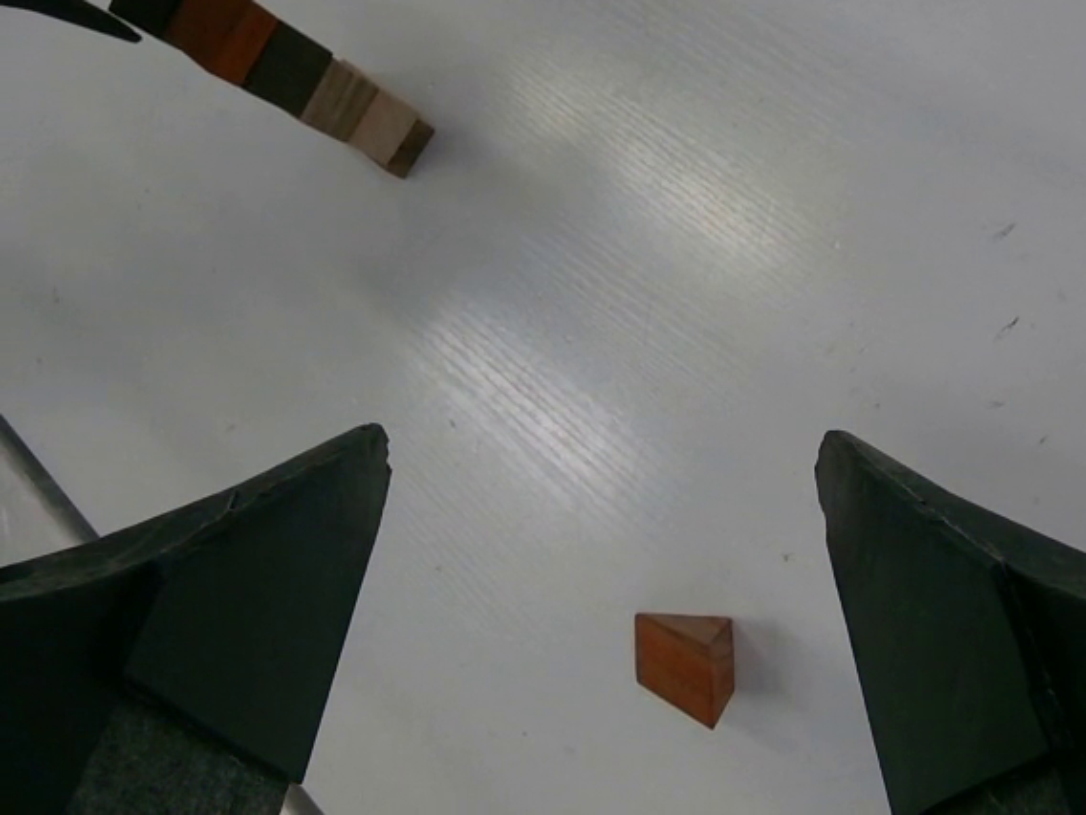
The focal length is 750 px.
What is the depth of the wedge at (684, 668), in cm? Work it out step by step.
Physical size ≈ 3.6 cm
Edges: (684, 615), (684, 712)
Size in the image = 712 - 615 = 97 px
Depth = focal length * physical size / size in the image = 750 * 3.6 / 97 = 27.8 cm
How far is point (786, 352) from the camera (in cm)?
30.6
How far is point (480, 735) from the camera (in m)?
0.341
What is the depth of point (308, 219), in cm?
39.4
